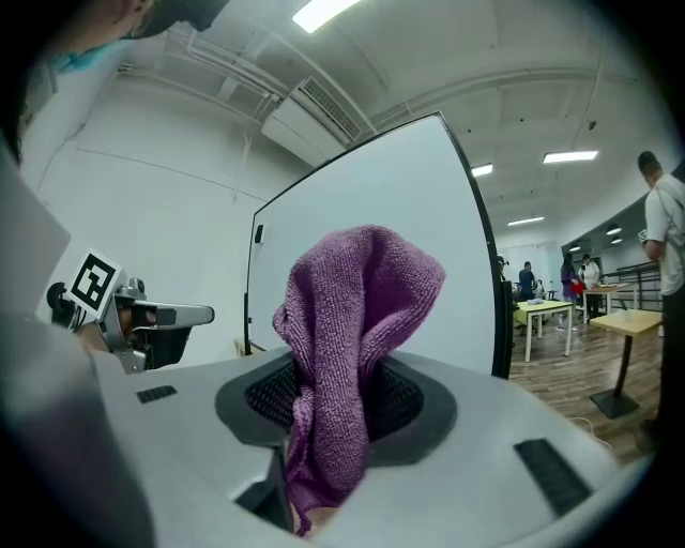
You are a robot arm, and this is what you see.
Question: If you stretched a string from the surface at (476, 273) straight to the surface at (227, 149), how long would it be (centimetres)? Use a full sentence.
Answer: The direct distance between the surface at (476, 273) and the surface at (227, 149) works out to 214.9 centimetres.

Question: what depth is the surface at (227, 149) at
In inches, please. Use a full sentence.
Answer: Measured from the camera, the surface at (227, 149) is 49.2 inches away.

